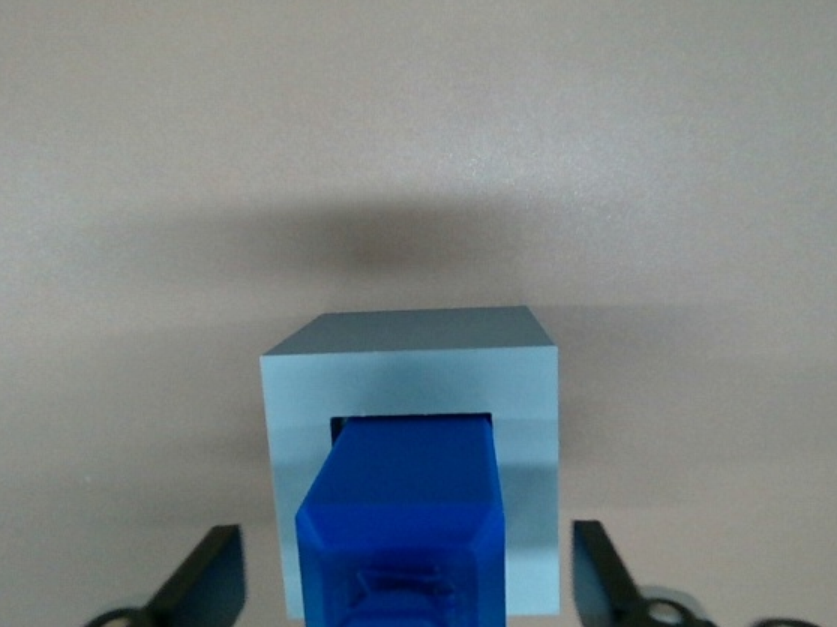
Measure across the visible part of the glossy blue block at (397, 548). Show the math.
Actual size ≈ 4.5 cm
Edges: (299, 548), (504, 548)
Size in pixels = 504 − 299 = 205 px
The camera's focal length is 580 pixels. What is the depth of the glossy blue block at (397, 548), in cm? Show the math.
Distance from the camera = focal length × actual size ÷ size in pixels = 580 × 4.5 ÷ 205 = 12.7 cm
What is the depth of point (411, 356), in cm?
17.6
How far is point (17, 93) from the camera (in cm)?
24.0
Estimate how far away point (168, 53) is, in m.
0.236
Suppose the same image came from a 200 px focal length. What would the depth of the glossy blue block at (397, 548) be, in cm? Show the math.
Distance from the camera = focal length × actual size ÷ size in pixels = 200 × 4.5 ÷ 205 = 4.4 cm
